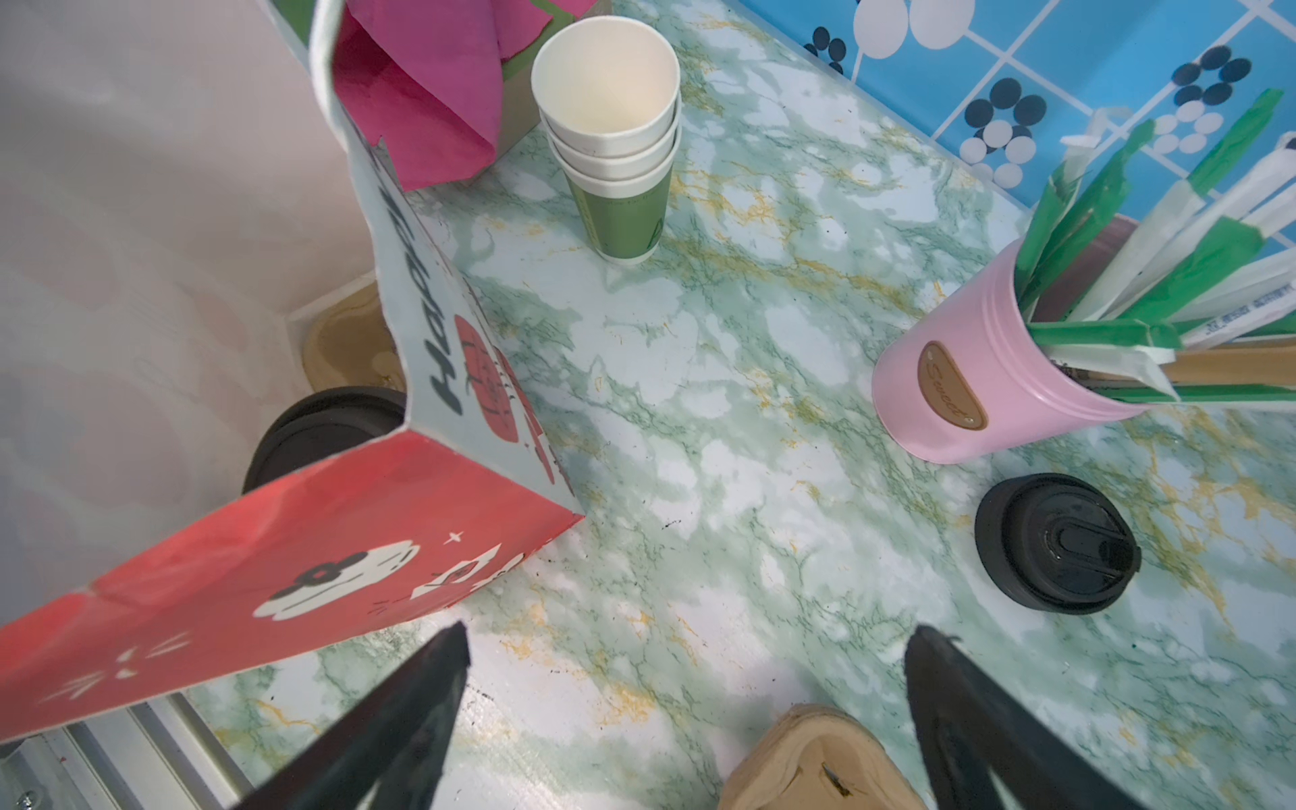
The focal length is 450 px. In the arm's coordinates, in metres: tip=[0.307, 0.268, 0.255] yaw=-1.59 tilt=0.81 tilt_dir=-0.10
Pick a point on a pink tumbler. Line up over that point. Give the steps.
Pink tumbler: at (974, 395)
Where the gripper would land: (645, 593)
Error right in the picture ≈ 0.186 m
Error up in the picture ≈ 0.107 m
Picture right, in the arm's axes = (cos(yaw), sin(yaw)) = (cos(-1.59), sin(-1.59)) = (-0.019, -1.000)
Picture up, in the arm's axes = (-sin(yaw), cos(yaw)) = (1.000, -0.019)
Move = error right · picture right + error up · picture up = 0.186 · (-0.019, -1.000) + 0.107 · (1.000, -0.019) = (0.103, -0.188) m
New position = tip + move = (0.307, 0.268) + (0.103, -0.188) = (0.410, 0.080) m
Length of the move = √(0.103² + (-0.188)²) = 0.214 m
Already lined up (within 0.02 m)? 0.214 ≥ 0.02, so no
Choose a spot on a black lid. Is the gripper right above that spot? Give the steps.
Black lid: at (1060, 552)
Where the gripper would land: (645, 593)
Error right in the picture ≈ 0.278 m
Error up in the picture ≈ 0.027 m
Picture right, in the arm's axes = (cos(yaw), sin(yaw)) = (cos(-1.59), sin(-1.59)) = (-0.019, -1.000)
Picture up, in the arm's axes = (-sin(yaw), cos(yaw)) = (1.000, -0.019)
Move = error right · picture right + error up · picture up = 0.278 · (-0.019, -1.000) + 0.027 · (1.000, -0.019) = (0.022, -0.279) m
New position = tip + move = (0.307, 0.268) + (0.022, -0.279) = (0.329, -0.011) m
Length of the move = √(0.022² + (-0.279)²) = 0.280 m
Lined up (within 0.02 m)? 0.280 ≥ 0.02, so no
